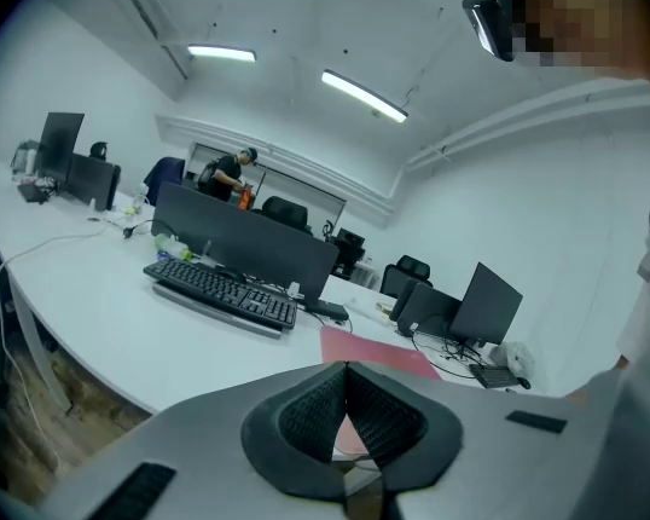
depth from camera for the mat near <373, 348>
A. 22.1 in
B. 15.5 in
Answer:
A
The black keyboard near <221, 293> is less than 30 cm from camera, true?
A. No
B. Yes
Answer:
A
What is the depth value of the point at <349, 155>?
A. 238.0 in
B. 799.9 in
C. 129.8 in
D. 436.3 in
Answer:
C
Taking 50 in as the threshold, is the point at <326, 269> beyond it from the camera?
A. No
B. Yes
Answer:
A
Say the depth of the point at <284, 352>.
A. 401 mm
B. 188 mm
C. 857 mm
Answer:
A
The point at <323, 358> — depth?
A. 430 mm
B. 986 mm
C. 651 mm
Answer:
A
